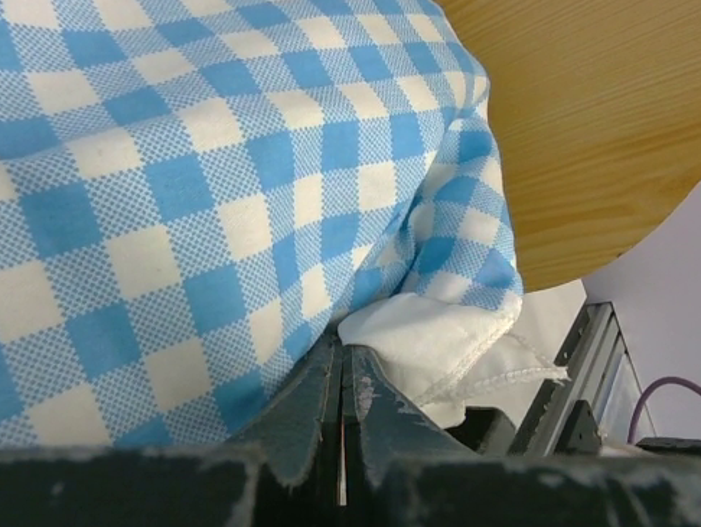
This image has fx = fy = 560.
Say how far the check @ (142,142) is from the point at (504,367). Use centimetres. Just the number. 12.3
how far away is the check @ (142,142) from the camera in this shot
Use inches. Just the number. 3.6
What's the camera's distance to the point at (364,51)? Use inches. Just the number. 5.8
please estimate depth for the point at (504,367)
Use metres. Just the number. 0.169
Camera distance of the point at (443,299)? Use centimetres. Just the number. 14.9
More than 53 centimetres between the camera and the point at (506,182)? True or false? false
